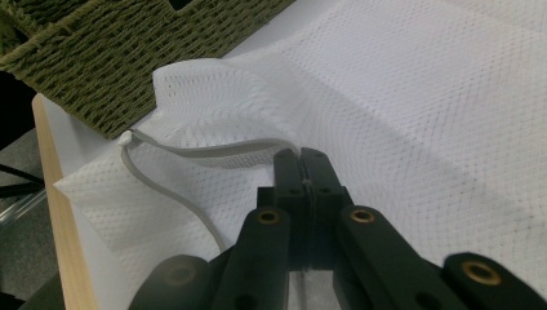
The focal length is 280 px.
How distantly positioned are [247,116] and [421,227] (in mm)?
144

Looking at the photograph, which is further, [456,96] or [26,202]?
[26,202]

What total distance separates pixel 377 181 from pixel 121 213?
7.89 inches

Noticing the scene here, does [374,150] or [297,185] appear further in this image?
[374,150]

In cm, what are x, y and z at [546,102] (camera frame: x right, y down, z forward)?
(20.6, -3.9, 21.0)

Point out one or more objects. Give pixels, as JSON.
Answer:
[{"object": "grey zip band", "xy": [195, 151]}]

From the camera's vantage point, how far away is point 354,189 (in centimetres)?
22.1

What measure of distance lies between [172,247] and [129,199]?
0.05 metres

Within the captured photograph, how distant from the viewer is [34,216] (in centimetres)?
132.6

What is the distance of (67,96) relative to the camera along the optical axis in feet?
0.91

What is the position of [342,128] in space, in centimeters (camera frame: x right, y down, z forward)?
(6.2, -2.3, 25.2)

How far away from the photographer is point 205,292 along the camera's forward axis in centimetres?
5.5

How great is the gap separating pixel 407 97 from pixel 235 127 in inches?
6.23

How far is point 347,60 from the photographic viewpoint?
28.8 centimetres

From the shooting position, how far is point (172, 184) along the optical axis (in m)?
0.22

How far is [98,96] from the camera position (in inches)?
11.62

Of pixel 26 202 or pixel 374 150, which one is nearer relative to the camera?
pixel 374 150

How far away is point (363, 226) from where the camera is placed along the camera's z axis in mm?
70
